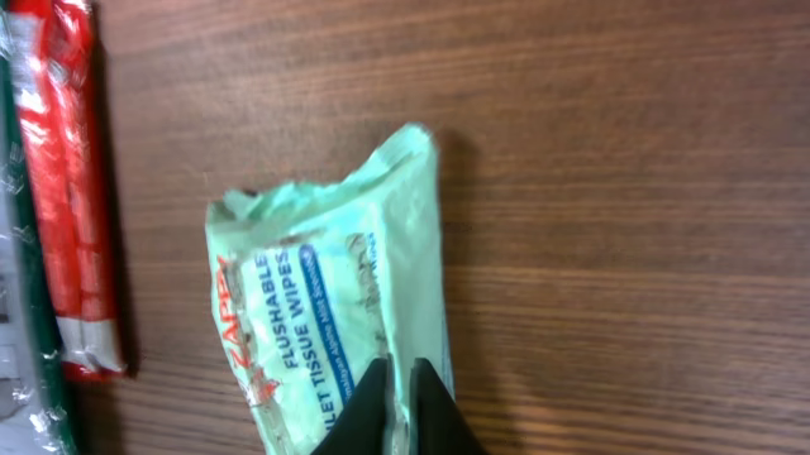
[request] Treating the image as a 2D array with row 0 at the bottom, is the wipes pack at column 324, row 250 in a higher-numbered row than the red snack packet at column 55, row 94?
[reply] no
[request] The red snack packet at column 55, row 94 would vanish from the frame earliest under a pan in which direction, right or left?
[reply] right
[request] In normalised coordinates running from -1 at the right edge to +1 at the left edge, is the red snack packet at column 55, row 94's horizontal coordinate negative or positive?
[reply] positive
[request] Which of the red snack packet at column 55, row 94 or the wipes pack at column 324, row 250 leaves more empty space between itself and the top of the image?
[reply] the wipes pack
